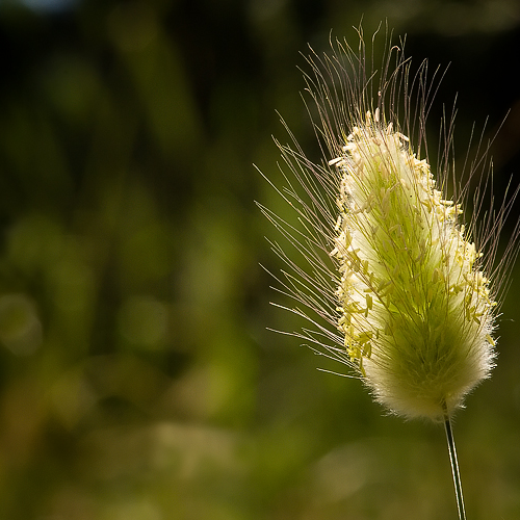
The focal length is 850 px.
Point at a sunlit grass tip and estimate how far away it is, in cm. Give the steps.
Position in the image: (392, 236)
Edge pixels: (361, 30), (433, 417)
Size in the image = √((433 − 361)² + (417 − 30)²) = 394 px
Real size ≈ 3.8 cm
Distance from the camera = focal length × real size ÷ size in the image = 850 × 3.8 ÷ 394 = 8.2 cm
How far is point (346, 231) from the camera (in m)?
0.082
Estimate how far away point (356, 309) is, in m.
0.080
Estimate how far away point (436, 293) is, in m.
0.080
